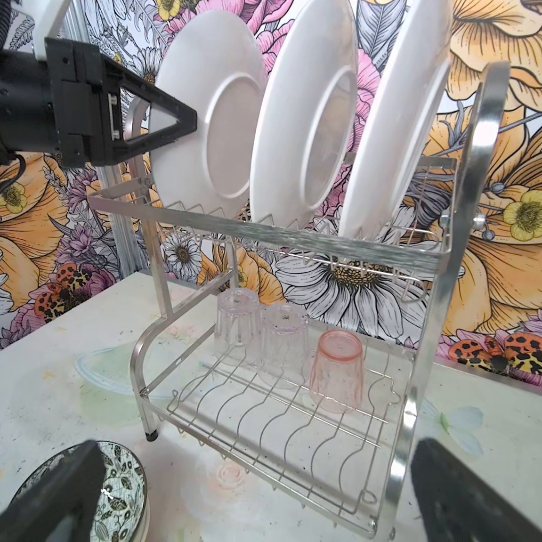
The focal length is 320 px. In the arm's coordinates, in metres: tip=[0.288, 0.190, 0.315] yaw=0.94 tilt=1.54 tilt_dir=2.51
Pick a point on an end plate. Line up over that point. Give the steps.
End plate: at (206, 123)
Going straight down, the gripper lands: below the picture
Gap right in the picture ≈ -0.039 m
Gap up in the picture ≈ 0.244 m
Picture right, in the arm's axes = (cos(yaw), sin(yaw)) = (cos(0.94), sin(0.94)) = (0.590, 0.808)
Picture up, in the arm's axes = (-sin(yaw), cos(yaw)) = (-0.808, 0.590)
Move = gap right · picture right + gap up · picture up = -0.039 · (0.590, 0.808) + 0.244 · (-0.808, 0.590) = (-0.220, 0.112) m
Goal = tip + move = (0.288, 0.190) + (-0.220, 0.112) = (0.068, 0.302) m
Distance to move = √((-0.220)² + 0.112²) = 0.247 m
Lined up before the move (within 0.02 m)? 0.247 ≥ 0.02, so no
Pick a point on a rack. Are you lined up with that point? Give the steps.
Rack: at (475, 173)
Going straight down, the gripper lands: below the picture
Gap right in the picture ≈ 0.136 m
Gap up in the picture ≈ 0.135 m
Picture right, in the arm's axes = (cos(yaw), sin(yaw)) = (cos(0.94), sin(0.94)) = (0.590, 0.808)
Picture up, in the arm's axes = (-sin(yaw), cos(yaw)) = (-0.808, 0.590)
Move = gap right · picture right + gap up · picture up = 0.136 · (0.590, 0.808) + 0.135 · (-0.808, 0.590) = (-0.029, 0.190) m
Goal = tip + move = (0.288, 0.190) + (-0.029, 0.190) = (0.259, 0.380) m
Distance to move = √((-0.029)² + 0.190²) = 0.192 m
Lined up (within 0.02 m)? 0.192 ≥ 0.02, so no
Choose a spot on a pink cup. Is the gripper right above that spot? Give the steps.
Pink cup: at (337, 370)
Going straight down, the gripper lands: below the picture
Gap right in the picture ≈ 0.095 m
Gap up in the picture ≈ 0.229 m
Picture right, in the arm's axes = (cos(yaw), sin(yaw)) = (cos(0.94), sin(0.94)) = (0.590, 0.808)
Picture up, in the arm's axes = (-sin(yaw), cos(yaw)) = (-0.808, 0.590)
Move = gap right · picture right + gap up · picture up = 0.095 · (0.590, 0.808) + 0.229 · (-0.808, 0.590) = (-0.129, 0.212) m
Goal = tip + move = (0.288, 0.190) + (-0.129, 0.212) = (0.159, 0.402) m
Distance to move = √((-0.129)² + 0.212²) = 0.248 m
Lined up (within 0.02 m)? 0.248 ≥ 0.02, so no
